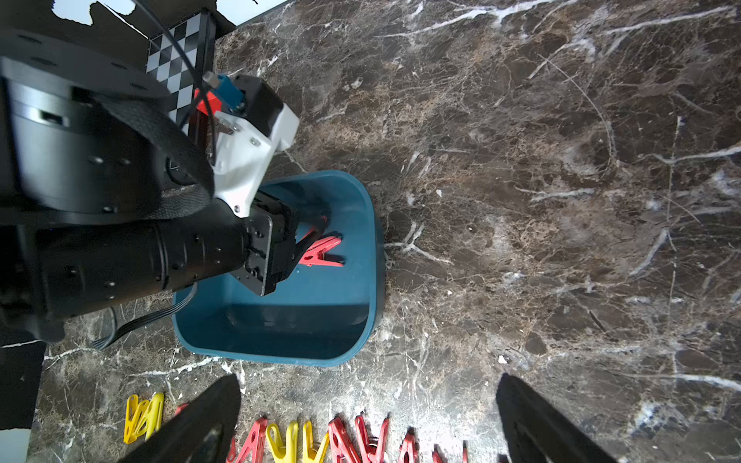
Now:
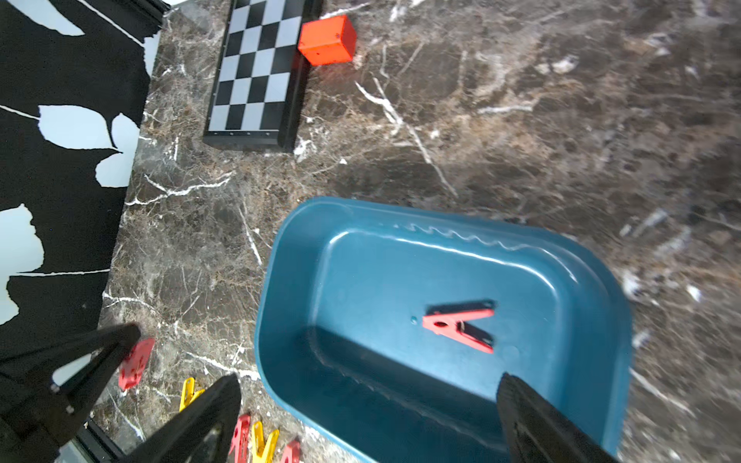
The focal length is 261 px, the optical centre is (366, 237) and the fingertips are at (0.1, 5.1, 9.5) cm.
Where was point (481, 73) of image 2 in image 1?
[314, 98]
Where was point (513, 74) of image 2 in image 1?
[331, 94]
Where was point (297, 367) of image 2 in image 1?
[216, 334]
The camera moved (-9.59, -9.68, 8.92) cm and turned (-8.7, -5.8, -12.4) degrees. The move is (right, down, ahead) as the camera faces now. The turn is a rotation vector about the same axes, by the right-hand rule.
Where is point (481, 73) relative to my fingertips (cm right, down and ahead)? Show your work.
Match in image 1: (314, 98)
Lens distortion: small
With the camera's turn undone = (314, 98) rotated by (8.7, 5.8, 12.4) degrees = (375, 38)
Shift in x = 375 − 481 = -106 px
Pixels from centre = 375 − 366 = 9 px
Depth = (focal length × move right − pixels from centre × move ahead) / shift = (261 × (-9.59) − 9 × 8.92) / (-106) = (-2502.99 − 80.28) / (-106) = -2583.27 / (-106) = 24.4 cm
Right of the camera ≈ 10.8 cm
Down from the camera ≈ -14.4 cm
Offset = (right, down, depth) − fingertips = (10.8, -14.4, 24.4) − (0.1, 5.1, 9.5) = (10.7, -19.5, 14.9) cm
Between the fingers? no
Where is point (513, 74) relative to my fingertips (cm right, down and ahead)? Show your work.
Match in image 1: (331, 94)
Lens distortion: small
With the camera's turn undone = (331, 94) rotated by (8.7, 5.8, 12.4) degrees = (394, 36)
Shift in x = 394 − 513 = -119 px
Pixels from centre = 394 − 366 = 28 px
Depth = (focal length × move right − pixels from centre × move ahead) / shift = (261 × (-9.59) − 28 × 8.92) / (-119) = (-2502.99 − 249.76) / (-119) = -2752.75 / (-119) = 23.1 cm
Right of the camera ≈ 13.1 cm
Down from the camera ≈ -13.6 cm
Offset = (right, down, depth) − fingertips = (13.1, -13.6, 23.1) − (0.1, 5.1, 9.5) = (13.0, -18.7, 13.6) cm
Between the fingers? no
